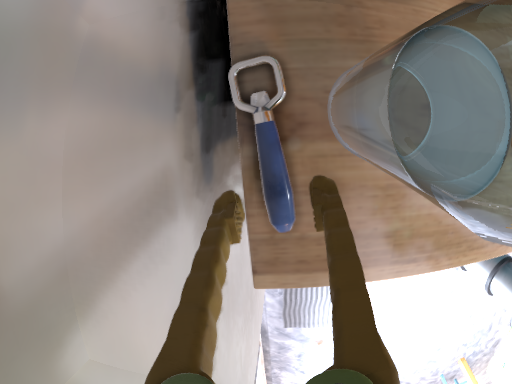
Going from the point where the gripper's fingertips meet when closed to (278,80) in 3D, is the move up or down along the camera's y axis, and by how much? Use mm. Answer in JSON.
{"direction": "up", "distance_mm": 89}

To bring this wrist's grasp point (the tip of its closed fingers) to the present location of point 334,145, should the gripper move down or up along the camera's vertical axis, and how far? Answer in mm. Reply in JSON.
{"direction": "up", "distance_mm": 44}

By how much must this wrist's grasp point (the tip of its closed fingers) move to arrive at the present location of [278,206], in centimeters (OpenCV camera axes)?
(0.3, 0.5, 1.4)

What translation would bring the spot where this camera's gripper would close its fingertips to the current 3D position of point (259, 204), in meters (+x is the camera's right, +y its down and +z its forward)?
(-0.011, 0.005, 0.040)

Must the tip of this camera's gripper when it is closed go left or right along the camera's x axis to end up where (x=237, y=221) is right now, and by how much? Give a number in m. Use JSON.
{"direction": "left", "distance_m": 0.026}

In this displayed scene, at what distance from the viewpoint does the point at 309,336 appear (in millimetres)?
1441

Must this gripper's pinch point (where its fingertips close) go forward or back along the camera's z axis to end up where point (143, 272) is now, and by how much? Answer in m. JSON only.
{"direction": "back", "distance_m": 0.039}

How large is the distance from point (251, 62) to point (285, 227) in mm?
132

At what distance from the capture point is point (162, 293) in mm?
154

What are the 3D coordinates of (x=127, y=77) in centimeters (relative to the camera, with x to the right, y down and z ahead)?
(-7.6, -6.7, 12.1)

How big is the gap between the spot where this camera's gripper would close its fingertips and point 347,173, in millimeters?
70

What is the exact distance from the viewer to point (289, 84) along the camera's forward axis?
7.09 inches

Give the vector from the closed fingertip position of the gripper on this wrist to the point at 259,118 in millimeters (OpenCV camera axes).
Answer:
(-12, -60, 4)

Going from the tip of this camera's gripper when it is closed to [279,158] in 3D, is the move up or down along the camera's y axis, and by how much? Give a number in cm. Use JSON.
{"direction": "up", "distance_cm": 3.1}

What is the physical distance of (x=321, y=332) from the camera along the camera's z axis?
1421 mm

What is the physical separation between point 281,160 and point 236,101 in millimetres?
58

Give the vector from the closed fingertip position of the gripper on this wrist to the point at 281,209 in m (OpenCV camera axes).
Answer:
(0.005, 0.007, 0.015)

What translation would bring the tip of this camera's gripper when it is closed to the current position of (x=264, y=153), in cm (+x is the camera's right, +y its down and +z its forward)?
(-0.8, -3.5, 0.8)

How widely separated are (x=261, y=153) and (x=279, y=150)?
0.045 feet

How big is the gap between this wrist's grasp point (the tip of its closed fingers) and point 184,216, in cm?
8.4
